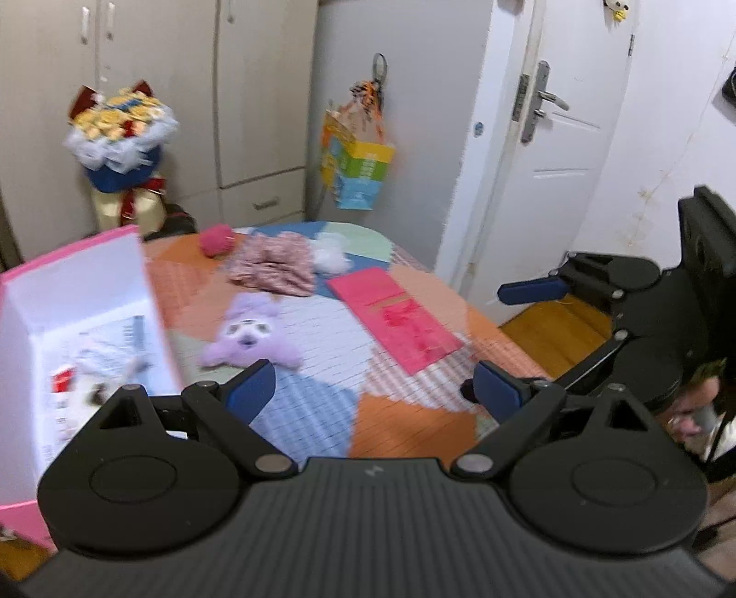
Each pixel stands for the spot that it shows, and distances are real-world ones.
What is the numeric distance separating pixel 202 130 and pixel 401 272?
780 mm

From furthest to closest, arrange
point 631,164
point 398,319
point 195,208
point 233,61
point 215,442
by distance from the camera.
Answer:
1. point 631,164
2. point 195,208
3. point 233,61
4. point 398,319
5. point 215,442

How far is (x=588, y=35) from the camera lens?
2.127ft

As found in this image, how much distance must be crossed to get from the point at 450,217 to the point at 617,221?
3.359ft

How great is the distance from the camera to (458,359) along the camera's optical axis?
1.265 feet

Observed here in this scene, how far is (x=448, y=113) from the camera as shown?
2.293 ft

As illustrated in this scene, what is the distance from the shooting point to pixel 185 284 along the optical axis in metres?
0.424

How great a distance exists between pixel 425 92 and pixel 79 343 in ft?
2.707

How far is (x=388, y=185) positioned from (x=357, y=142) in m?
0.179

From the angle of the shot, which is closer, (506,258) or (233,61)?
(233,61)

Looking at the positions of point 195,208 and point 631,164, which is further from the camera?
point 631,164

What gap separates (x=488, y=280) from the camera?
1061mm

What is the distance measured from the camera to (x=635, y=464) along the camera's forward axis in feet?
0.151

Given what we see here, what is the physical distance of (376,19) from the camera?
75.2 centimetres

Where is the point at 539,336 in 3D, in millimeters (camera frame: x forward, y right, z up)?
(1373, 744, -232)

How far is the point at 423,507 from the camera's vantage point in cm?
4.7

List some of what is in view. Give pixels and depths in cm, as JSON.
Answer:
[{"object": "purple plush", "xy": [251, 334], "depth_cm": 32.9}, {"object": "tabletop", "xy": [405, 428], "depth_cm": 30.7}]

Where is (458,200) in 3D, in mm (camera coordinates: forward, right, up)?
(786, 209, 197)
